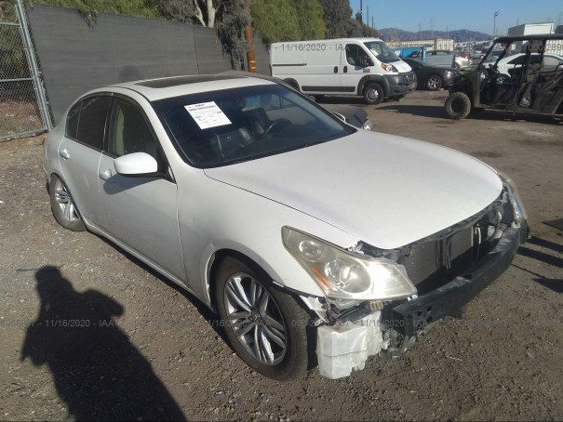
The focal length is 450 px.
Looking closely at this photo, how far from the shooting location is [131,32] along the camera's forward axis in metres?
12.6

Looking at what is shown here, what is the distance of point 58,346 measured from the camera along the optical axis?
3106 millimetres

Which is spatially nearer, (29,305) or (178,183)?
(178,183)

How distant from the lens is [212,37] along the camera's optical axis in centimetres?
1806

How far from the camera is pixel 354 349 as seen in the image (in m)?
2.20

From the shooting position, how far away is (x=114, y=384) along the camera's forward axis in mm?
2707

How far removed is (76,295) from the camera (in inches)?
148

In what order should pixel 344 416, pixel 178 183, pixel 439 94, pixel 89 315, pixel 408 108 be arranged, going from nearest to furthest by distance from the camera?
pixel 344 416
pixel 178 183
pixel 89 315
pixel 408 108
pixel 439 94

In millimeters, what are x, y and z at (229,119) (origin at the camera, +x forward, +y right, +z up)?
(3403, -392, 689)

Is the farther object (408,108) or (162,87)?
(408,108)

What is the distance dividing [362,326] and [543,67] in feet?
34.2

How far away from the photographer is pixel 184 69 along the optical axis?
51.3 feet

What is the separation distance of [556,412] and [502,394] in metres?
0.26

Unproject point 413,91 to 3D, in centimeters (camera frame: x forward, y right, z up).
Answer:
(1707, 501, 453)

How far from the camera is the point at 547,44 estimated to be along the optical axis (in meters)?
11.3

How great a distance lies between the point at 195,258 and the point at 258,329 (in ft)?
1.93

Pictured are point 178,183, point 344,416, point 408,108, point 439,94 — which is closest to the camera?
point 344,416

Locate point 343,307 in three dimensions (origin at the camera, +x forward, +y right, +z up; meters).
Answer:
(2.18, 0.30, -0.46)

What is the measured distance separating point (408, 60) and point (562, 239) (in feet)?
56.3

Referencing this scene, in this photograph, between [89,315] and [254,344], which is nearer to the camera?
[254,344]

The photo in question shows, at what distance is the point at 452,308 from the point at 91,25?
11.5 metres

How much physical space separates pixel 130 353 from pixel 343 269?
1658 millimetres

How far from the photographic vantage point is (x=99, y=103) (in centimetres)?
396
